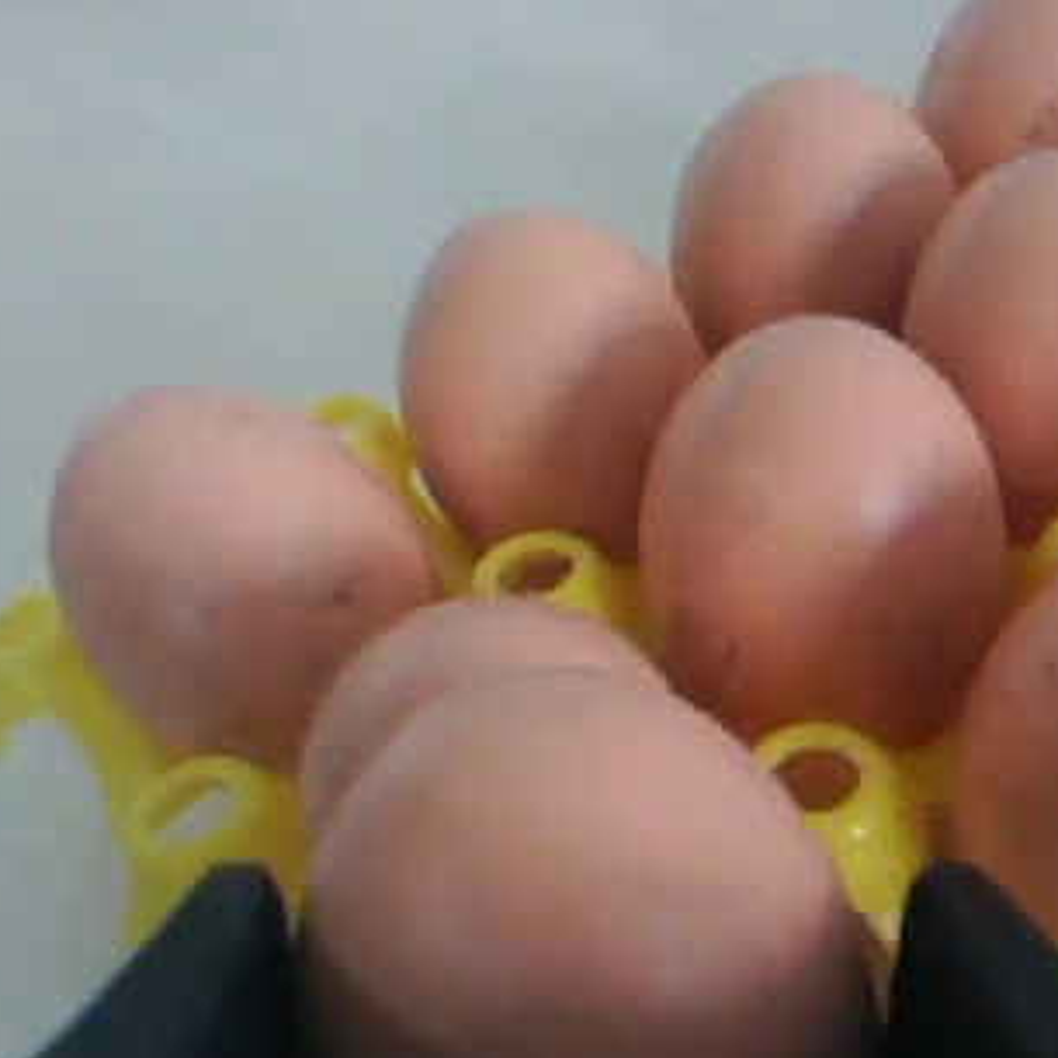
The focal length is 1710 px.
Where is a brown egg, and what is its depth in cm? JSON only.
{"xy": [591, 1021], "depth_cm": 10.2}
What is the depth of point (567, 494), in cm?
21.6
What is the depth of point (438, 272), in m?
0.23
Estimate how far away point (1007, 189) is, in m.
0.21
